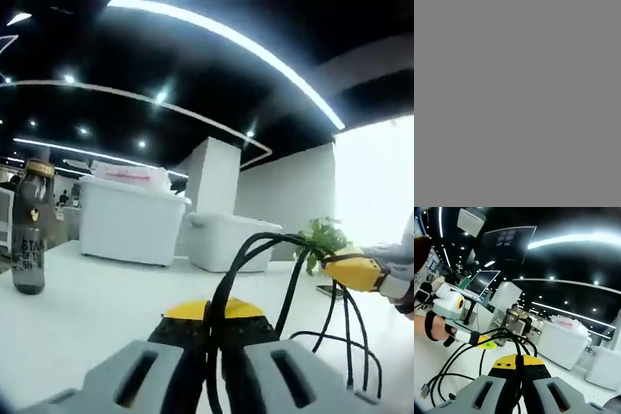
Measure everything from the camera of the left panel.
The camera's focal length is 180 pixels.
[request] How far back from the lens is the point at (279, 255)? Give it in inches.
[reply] 112.2 inches.
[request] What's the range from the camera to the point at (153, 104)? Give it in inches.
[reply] 105.4 inches.
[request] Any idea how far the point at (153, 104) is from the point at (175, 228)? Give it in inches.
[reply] 111.7 inches.
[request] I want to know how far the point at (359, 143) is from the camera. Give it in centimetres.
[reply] 194.5 centimetres.
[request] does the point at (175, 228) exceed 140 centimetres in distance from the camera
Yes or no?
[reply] No.
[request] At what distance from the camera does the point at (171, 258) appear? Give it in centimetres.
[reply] 66.6 centimetres.
